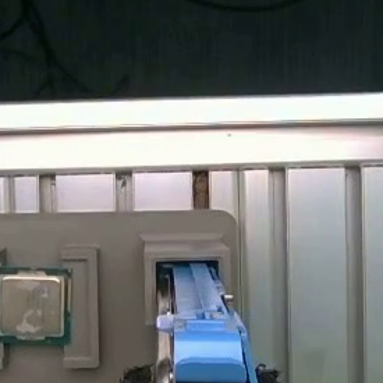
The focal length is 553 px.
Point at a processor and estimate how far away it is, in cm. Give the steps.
Pixel: (31, 304)
Endpoints: (31, 342), (33, 270)
Apparent size = √((33 − 31)² + (342 − 270)²) = 72 px
Actual size ≈ 3.5 cm
Distance = focal length × actual size / apparent size = 553 × 3.5 / 72 = 26.9 cm
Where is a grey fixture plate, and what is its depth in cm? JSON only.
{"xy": [119, 231], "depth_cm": 27.8}
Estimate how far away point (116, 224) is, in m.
0.278
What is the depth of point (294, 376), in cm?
28.8
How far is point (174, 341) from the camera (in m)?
0.146
